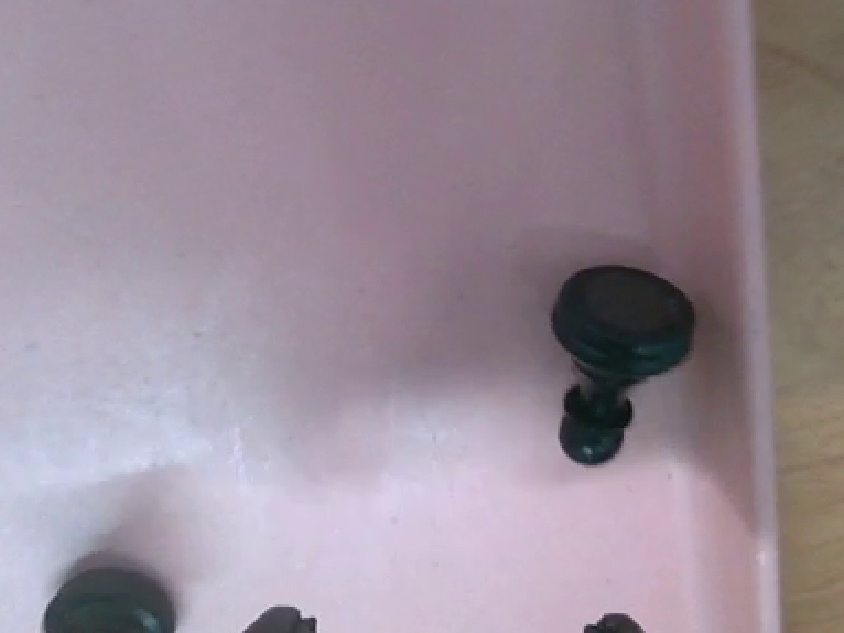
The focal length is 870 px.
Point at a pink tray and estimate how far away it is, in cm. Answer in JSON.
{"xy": [186, 159], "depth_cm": 9.7}
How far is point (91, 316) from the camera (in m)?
0.104
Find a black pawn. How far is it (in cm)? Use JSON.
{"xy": [620, 323], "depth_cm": 9.7}
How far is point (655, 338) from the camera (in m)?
0.096
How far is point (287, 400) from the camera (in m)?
0.110
